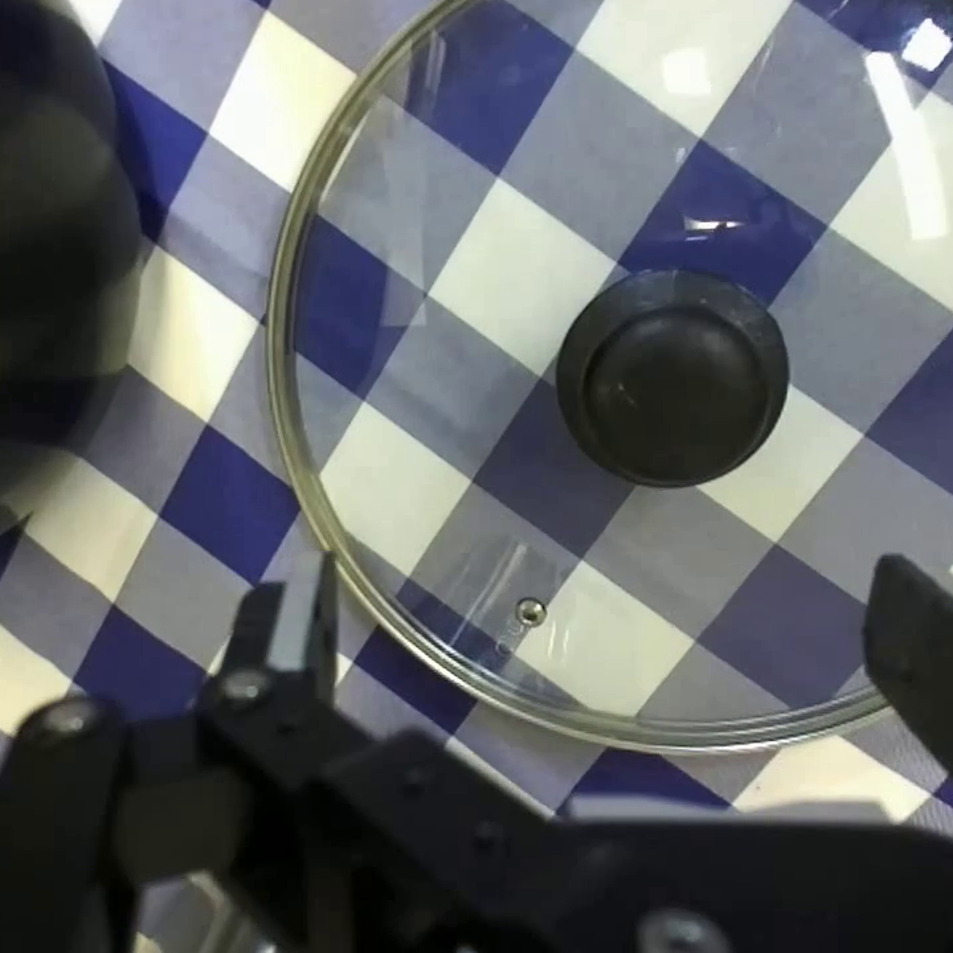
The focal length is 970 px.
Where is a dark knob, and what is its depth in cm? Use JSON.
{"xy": [673, 377], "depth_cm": 24.4}
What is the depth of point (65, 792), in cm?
9.8
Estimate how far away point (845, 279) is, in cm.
27.6
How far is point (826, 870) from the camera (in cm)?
8.9
